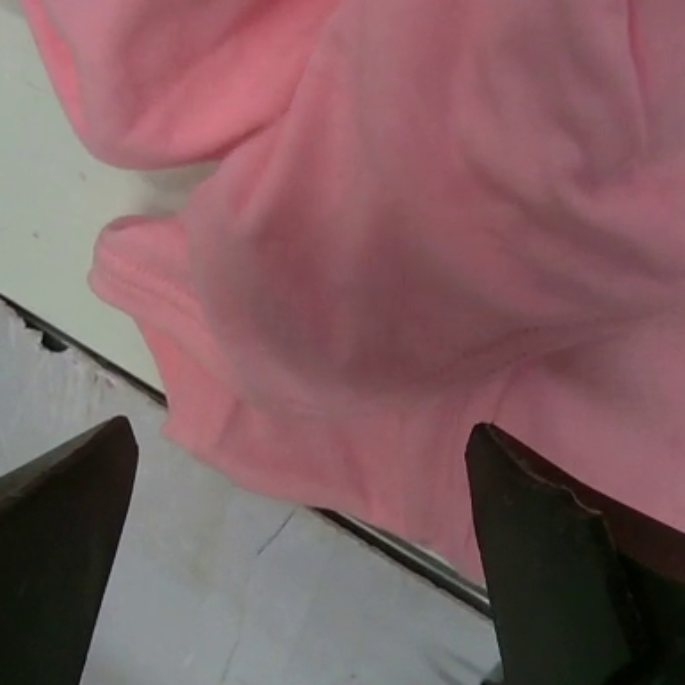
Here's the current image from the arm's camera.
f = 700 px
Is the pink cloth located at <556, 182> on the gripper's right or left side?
right
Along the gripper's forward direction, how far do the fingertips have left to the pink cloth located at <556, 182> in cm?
2.8 centimetres
